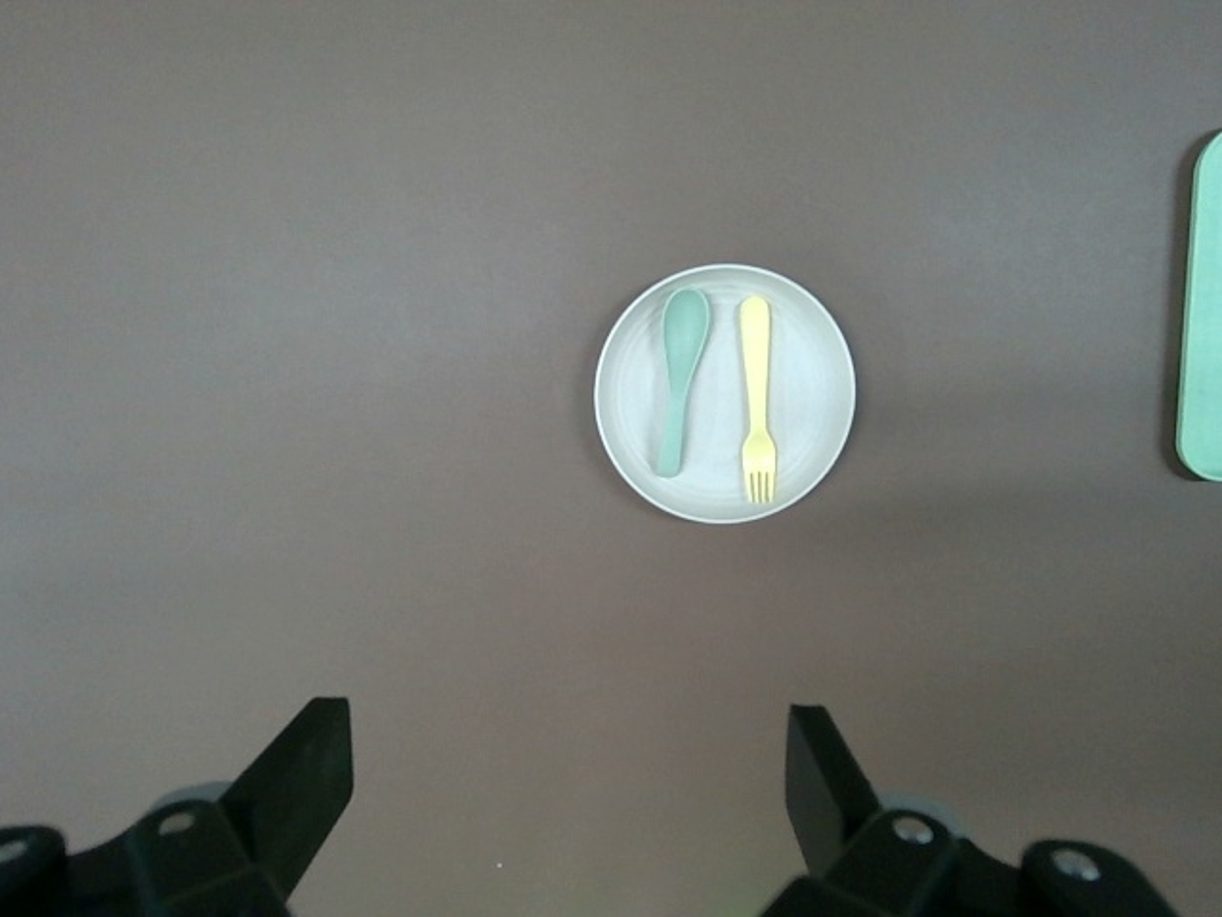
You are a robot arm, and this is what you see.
> Does moving the plate at (812, 386) to the image centre require increasing its x-coordinate?
Options: yes | no
no
> Suppose the plate at (812, 386) gets nudged to the right in the picture; would it end up more centred?
Options: yes | no
no
